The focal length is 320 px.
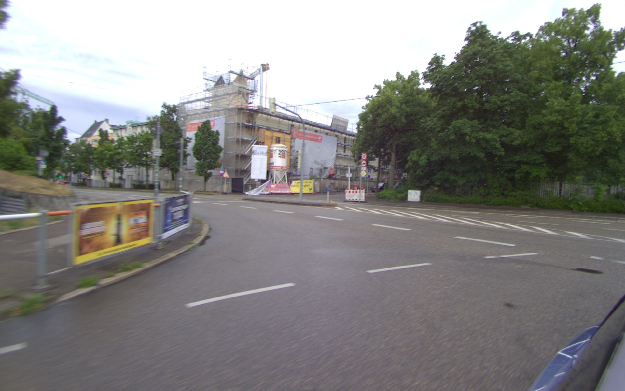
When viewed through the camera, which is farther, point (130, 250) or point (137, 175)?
point (137, 175)

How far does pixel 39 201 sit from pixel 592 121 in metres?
30.7

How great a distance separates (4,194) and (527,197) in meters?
30.4

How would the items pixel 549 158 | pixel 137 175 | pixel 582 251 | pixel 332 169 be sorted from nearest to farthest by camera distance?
pixel 582 251
pixel 549 158
pixel 332 169
pixel 137 175

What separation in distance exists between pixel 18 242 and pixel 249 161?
38686 mm

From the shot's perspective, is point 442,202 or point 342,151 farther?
point 342,151

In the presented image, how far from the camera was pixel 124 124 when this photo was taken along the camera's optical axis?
70.9 metres

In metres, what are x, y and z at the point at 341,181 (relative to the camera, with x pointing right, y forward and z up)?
(5.33, 52.38, 1.51)

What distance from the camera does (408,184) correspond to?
32.7 meters

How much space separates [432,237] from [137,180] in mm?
71335

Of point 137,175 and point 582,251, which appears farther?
point 137,175

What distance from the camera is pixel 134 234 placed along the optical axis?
234 inches

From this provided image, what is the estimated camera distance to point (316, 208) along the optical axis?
1748 cm

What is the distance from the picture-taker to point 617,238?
31.7ft

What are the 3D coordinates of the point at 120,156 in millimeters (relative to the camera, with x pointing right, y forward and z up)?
(-35034, 60193, 6274)

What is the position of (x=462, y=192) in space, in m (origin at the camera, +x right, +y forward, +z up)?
(13.68, 28.70, -0.07)

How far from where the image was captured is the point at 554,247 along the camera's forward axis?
309 inches

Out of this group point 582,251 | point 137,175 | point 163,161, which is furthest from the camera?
point 137,175

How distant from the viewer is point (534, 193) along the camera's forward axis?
25215 millimetres

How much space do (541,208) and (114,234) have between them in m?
26.6

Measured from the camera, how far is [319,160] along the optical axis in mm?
57118

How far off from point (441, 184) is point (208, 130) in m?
28.4

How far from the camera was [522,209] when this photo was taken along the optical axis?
844 inches
